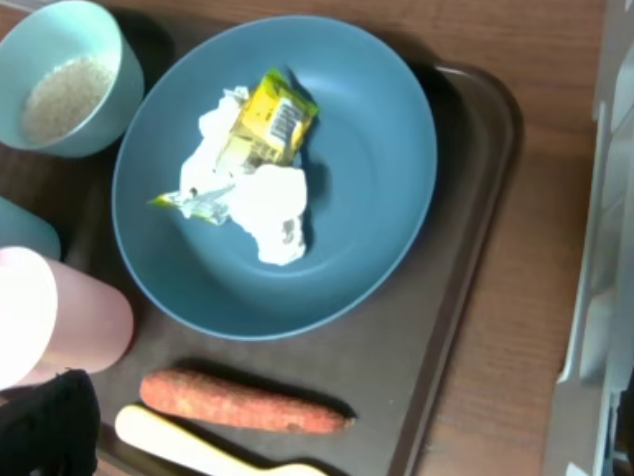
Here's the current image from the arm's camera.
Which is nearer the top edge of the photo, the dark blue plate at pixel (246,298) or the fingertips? The dark blue plate at pixel (246,298)
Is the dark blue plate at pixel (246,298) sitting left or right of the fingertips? Left
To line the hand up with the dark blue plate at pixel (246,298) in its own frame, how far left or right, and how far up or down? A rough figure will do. Left: 3 in; down: 4 in
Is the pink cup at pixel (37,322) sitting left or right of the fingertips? Left
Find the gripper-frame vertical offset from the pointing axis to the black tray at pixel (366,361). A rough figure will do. Down: 5 in
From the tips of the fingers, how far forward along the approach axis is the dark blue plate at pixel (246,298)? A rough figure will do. Approx. 8 in
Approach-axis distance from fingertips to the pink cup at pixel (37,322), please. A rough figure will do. Approx. 6 in
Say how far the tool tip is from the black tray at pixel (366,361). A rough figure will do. Approx. 9 in
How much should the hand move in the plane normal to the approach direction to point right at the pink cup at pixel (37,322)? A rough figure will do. Left: 7 in; down: 4 in
